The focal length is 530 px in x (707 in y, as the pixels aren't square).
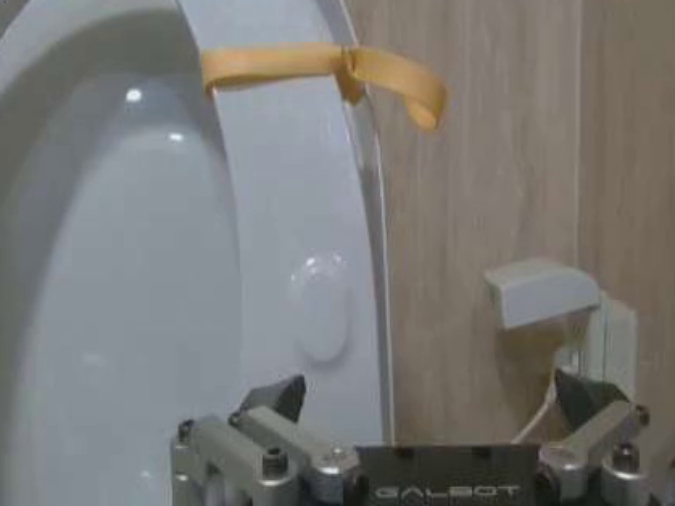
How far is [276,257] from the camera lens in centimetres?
30.3

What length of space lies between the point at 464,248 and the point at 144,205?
30.9 centimetres

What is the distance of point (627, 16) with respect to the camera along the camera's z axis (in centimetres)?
50.4

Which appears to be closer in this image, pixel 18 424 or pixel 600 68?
pixel 18 424

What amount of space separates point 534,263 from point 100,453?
41.3 centimetres

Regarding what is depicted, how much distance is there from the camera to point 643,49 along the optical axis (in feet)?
1.557

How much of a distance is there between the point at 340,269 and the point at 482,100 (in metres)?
0.317

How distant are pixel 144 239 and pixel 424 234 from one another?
0.272 m

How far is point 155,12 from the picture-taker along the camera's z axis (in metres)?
0.372

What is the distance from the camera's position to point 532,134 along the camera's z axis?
540 millimetres

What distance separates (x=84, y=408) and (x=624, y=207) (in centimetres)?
50.9

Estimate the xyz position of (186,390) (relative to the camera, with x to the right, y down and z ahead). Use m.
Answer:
(-0.105, 0.073, 0.387)

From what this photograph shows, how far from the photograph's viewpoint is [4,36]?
352 mm

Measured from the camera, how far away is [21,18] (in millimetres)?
356

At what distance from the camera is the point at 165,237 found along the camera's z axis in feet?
1.289

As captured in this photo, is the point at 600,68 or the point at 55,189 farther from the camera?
the point at 600,68

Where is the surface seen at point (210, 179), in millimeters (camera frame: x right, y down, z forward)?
(-92, -41, 396)

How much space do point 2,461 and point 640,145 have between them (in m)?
0.564

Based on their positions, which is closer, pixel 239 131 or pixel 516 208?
pixel 239 131

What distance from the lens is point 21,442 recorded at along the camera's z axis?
378 mm

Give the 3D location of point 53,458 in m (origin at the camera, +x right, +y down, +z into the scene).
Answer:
(-0.189, 0.104, 0.381)
